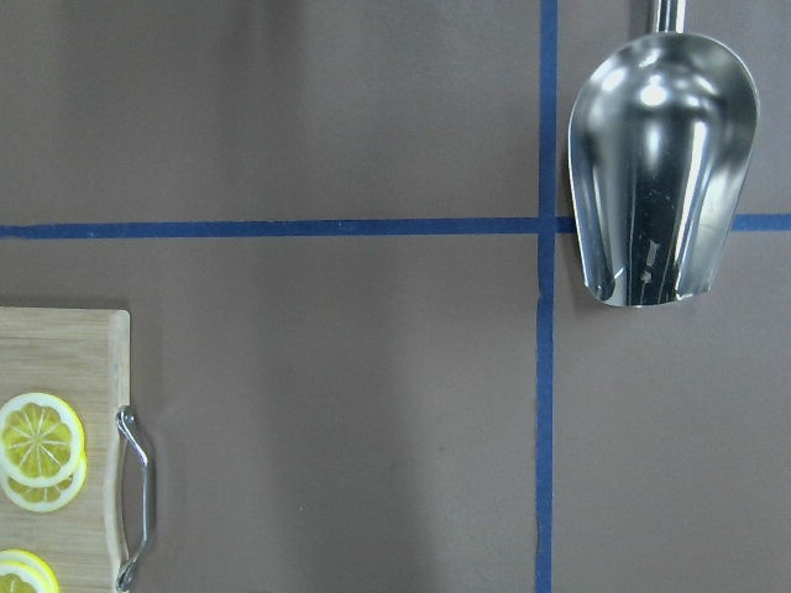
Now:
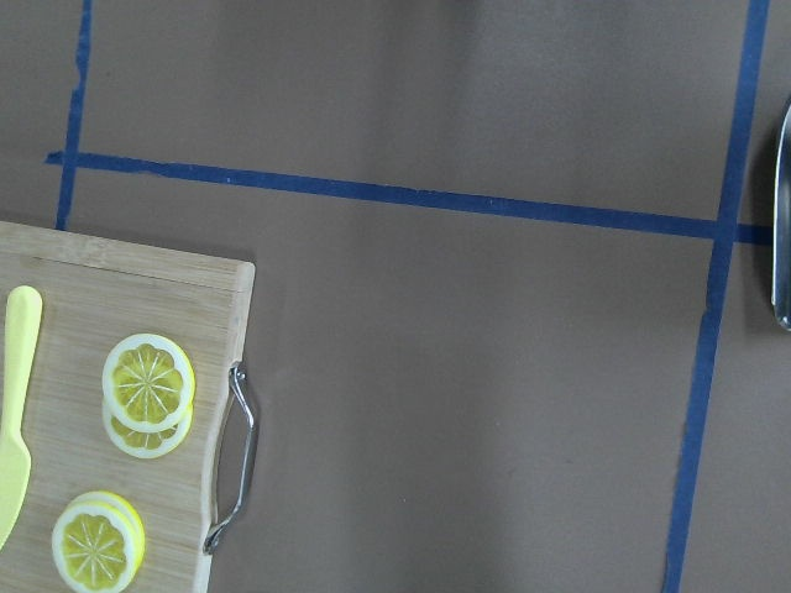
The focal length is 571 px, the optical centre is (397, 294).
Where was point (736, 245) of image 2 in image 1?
[557, 235]
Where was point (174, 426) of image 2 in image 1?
[70, 477]
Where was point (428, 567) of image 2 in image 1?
[332, 566]
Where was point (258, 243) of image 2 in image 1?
[129, 291]
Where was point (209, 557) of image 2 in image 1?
[125, 592]
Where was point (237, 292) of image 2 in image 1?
[113, 340]
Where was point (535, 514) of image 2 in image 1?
[420, 501]
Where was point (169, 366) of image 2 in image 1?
[56, 420]
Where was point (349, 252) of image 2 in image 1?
[217, 287]
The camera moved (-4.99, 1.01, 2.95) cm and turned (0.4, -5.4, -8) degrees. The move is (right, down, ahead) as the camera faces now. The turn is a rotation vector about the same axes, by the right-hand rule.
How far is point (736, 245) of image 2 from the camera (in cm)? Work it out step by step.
Match in image 1: (557, 235)
Lens distortion: small
Corrected for the turn = (557, 235) rotated by (-0.4, 5.4, 8) degrees = (623, 265)
Shift in x = 623 - 736 = -113 px
Pixels from centre = 623 - 397 = 226 px
Depth = (focal length × move right - pixels from centre × move ahead) / shift = (571 × (-4.99) - 226 × 2.95) / (-113) = (-2849.29 - 666.7) / (-113) = -3515.99 / (-113) = 31.1 cm
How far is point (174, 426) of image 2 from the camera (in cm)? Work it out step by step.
Match in image 1: (70, 477)
Lens distortion: small
Corrected for the turn = (70, 477) rotated by (-0.4, 5.4, 8) degrees = (116, 431)
Shift in x = 116 - 174 = -58 px
Pixels from centre = 116 - 397 = -281 px
Depth = (focal length × move right - pixels from centre × move ahead) / shift = (571 × (-4.99) - (-281) × 2.95) / (-58) = (-2849.29 - (-828.95)) / (-58) = -2020.34 / (-58) = 34.8 cm
